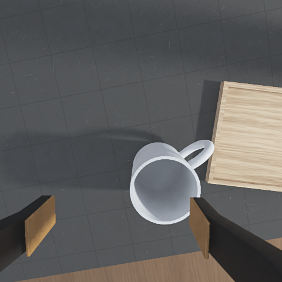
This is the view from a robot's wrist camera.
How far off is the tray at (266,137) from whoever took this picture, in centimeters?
32.9 centimeters
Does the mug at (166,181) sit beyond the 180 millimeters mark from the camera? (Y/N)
Y
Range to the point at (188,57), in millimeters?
317 millimeters
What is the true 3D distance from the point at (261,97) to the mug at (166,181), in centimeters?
17.1 centimeters
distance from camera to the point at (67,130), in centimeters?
32.9 centimeters
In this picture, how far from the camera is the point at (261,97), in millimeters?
321 millimeters
